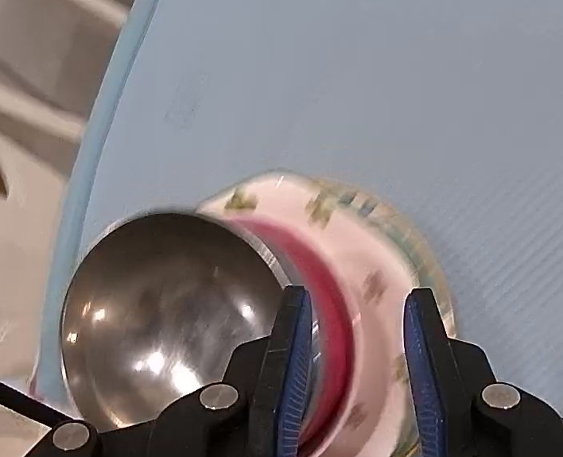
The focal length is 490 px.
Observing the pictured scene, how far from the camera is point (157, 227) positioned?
20.5 centimetres

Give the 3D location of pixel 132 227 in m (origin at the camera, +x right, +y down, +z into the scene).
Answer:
(-0.065, 0.001, 0.208)

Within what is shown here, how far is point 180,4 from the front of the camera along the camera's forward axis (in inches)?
17.78

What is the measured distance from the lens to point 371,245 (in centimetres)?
25.0

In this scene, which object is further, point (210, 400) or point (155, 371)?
point (155, 371)

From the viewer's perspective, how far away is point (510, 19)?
1.014 ft

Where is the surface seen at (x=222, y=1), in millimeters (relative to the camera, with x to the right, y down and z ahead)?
(-61, -212, 428)

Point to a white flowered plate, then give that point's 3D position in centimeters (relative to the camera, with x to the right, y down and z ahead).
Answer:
(378, 276), at (4.9, 2.5, 24.5)

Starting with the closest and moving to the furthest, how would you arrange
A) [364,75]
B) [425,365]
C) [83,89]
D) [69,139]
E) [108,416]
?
[425,365] → [108,416] → [364,75] → [69,139] → [83,89]

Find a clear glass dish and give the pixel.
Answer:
(429,276)

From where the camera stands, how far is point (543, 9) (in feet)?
0.985

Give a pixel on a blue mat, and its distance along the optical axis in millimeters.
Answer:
(505, 61), 301 millimeters

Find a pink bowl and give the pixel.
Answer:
[322, 300]

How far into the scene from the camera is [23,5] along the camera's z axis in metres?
0.929

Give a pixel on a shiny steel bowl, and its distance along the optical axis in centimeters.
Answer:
[163, 315], 21.5 centimeters

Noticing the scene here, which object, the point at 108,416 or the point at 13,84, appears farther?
the point at 13,84

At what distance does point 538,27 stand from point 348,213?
0.674 feet

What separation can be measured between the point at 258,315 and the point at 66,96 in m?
1.109

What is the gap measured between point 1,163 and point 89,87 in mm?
783

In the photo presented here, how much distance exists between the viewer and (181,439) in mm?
73

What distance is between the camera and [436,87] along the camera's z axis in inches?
12.48
